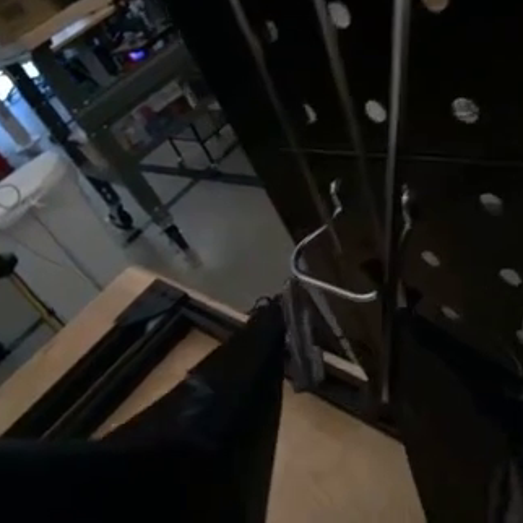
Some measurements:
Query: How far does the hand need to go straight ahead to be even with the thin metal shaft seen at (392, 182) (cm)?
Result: 7.4 centimetres
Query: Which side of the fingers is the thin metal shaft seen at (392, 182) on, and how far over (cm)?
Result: right: 2.3 centimetres
